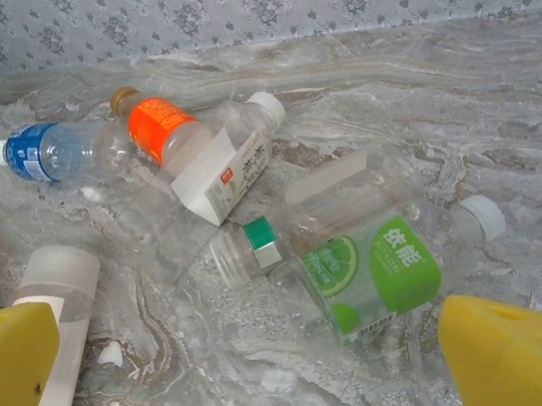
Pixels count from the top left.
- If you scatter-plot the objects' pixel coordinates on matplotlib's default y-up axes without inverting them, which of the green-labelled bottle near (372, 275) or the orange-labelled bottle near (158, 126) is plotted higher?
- The green-labelled bottle
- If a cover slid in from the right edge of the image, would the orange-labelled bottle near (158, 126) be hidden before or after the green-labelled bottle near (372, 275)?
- After
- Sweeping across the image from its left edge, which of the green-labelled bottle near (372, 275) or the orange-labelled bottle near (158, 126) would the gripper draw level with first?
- The orange-labelled bottle
